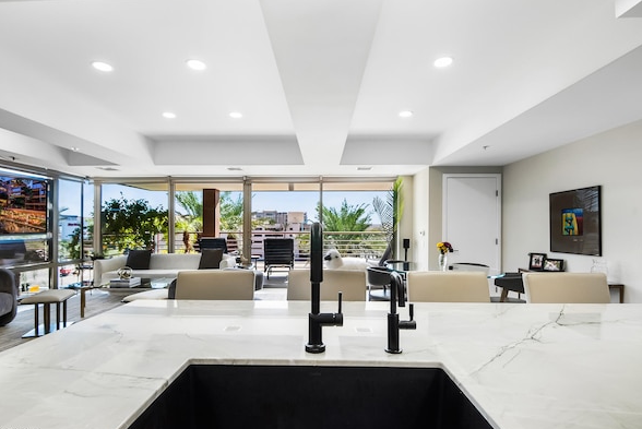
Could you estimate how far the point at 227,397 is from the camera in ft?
3.03

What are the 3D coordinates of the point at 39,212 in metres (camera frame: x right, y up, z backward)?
(-4.79, 0.03, -5.91)

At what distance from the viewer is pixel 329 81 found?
2.53m

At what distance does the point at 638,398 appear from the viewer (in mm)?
735

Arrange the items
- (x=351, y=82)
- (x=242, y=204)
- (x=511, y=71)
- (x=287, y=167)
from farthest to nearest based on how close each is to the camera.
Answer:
1. (x=242, y=204)
2. (x=287, y=167)
3. (x=511, y=71)
4. (x=351, y=82)

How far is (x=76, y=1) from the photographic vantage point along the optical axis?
206 cm

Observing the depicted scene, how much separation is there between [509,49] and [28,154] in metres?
6.01

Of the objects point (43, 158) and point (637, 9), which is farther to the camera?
point (43, 158)

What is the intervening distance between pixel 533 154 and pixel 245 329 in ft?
16.1

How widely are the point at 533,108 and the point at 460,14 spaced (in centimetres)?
120

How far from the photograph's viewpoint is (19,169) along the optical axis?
542cm

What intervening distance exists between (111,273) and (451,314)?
19.3 ft

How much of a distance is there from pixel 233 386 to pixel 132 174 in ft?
21.9

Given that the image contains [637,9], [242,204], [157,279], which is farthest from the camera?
[242,204]

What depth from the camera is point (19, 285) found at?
5437mm

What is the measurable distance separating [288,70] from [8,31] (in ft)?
6.26

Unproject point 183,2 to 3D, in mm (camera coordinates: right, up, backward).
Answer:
(-803, 1237, -2077)

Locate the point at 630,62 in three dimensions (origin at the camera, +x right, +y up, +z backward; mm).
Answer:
(1818, 890, -2148)

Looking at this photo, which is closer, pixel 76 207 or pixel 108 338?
pixel 108 338

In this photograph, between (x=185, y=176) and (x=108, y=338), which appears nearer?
(x=108, y=338)

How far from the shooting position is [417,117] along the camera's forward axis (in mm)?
4318

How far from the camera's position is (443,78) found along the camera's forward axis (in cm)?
315

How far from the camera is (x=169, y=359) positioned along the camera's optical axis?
90cm
